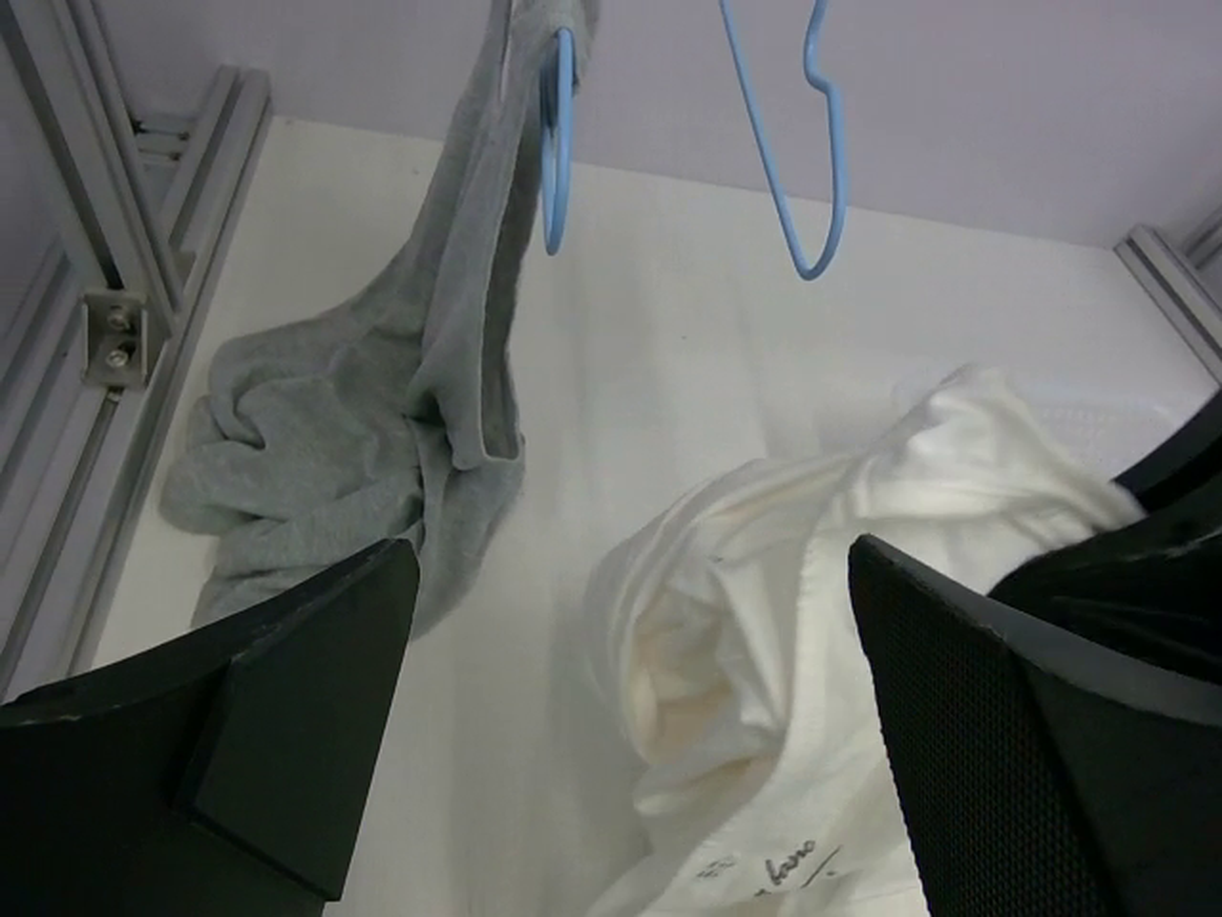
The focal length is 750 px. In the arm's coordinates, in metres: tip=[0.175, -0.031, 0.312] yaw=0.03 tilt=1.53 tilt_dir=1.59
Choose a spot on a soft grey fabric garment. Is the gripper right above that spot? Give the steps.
Soft grey fabric garment: pixel (325, 440)
Going straight down, the gripper lands at: (486, 848)
Gap right in the image ≈ -0.127 m
Gap up in the image ≈ 0.213 m
Image right, in the arm's axes = (cos(yaw), sin(yaw)) = (cos(0.03), sin(0.03)) = (1.000, 0.030)
Image up, in the arm's axes = (-sin(yaw), cos(yaw)) = (-0.030, 1.000)
Move = gap right × image right + gap up × image up = -0.127 × (1.000, 0.030) + 0.213 × (-0.030, 1.000) = (-0.133, 0.209) m
Target = tip + move = (0.175, -0.031) + (-0.133, 0.209) = (0.042, 0.178) m
Length of the move = √((-0.133)² + 0.209²) = 0.248 m
Lined up (within 0.02 m)? 0.248 ≥ 0.02, so no
